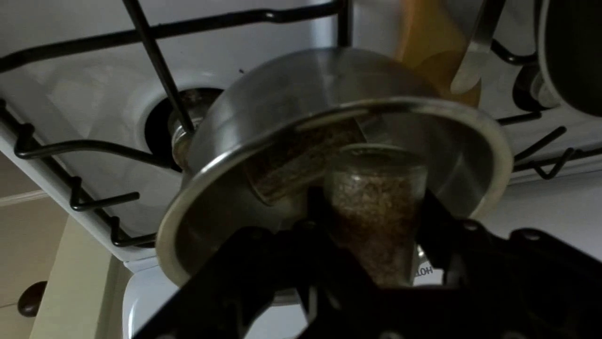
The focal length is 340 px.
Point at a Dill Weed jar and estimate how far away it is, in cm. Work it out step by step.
Location: (375, 179)
Edge pixels: (333, 210), (417, 219)
Size in the image = √((417 - 333)² + (219 - 210)²) = 84 px
Physical size ≈ 3.4 cm
Depth = focal length · physical size / size in the image = 340 · 3.4 / 84 = 13.8 cm
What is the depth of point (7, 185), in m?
0.829
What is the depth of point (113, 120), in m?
0.256
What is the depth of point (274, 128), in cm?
11.4
